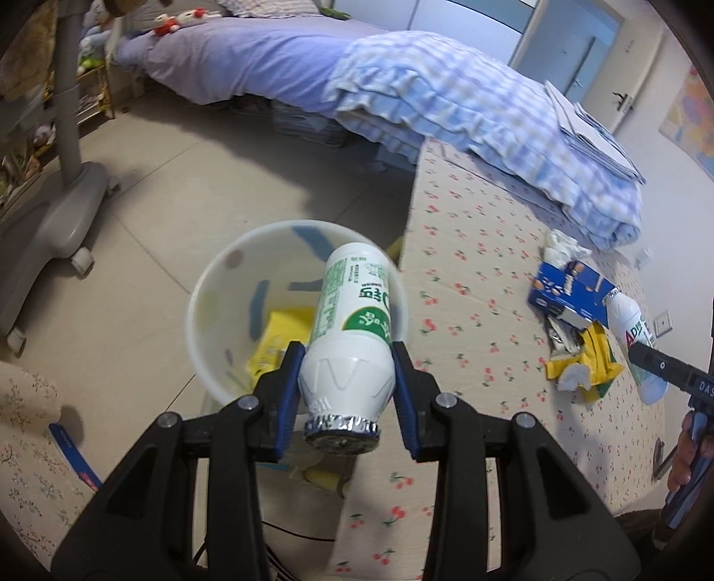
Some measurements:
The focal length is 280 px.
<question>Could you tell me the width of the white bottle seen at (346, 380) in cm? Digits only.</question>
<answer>3.2</answer>
